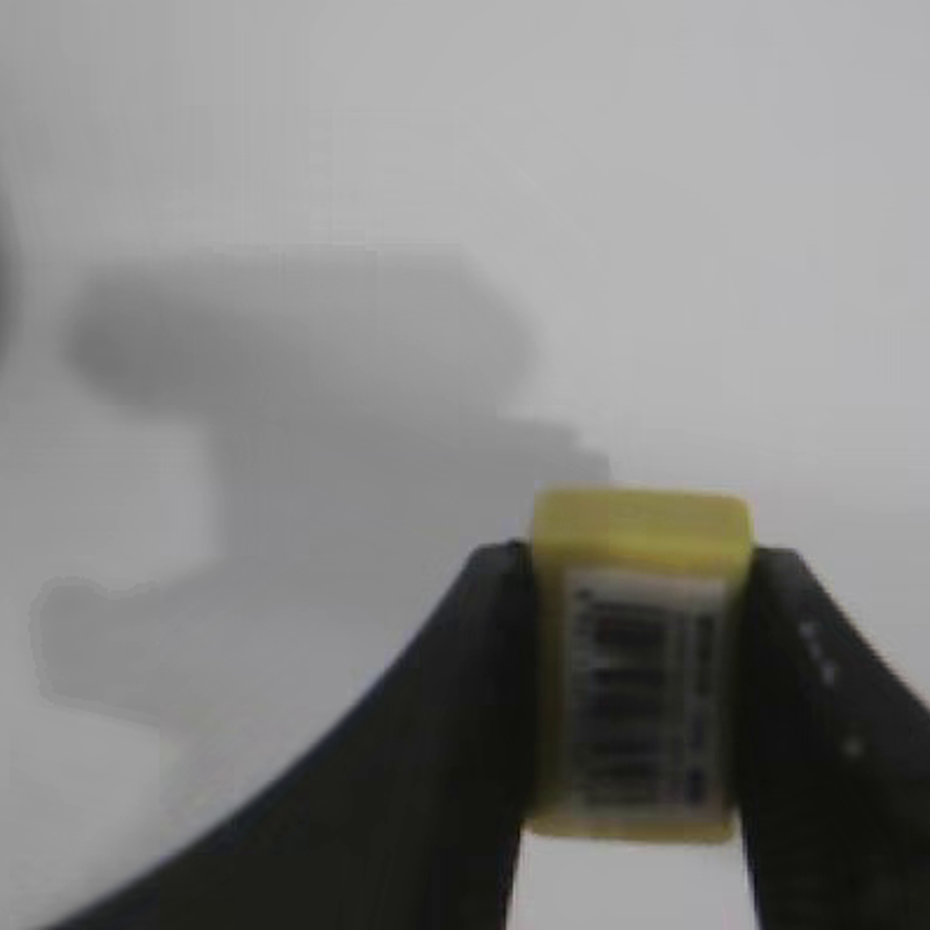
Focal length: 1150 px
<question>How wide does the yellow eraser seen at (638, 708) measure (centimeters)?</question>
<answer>1.8</answer>
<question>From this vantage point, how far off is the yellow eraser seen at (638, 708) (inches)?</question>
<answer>4.3</answer>
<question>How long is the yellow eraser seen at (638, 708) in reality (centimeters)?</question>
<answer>3.4</answer>
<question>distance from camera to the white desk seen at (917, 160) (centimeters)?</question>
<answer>19.8</answer>
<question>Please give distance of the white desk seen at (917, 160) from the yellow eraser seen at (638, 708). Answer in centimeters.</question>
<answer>12.1</answer>
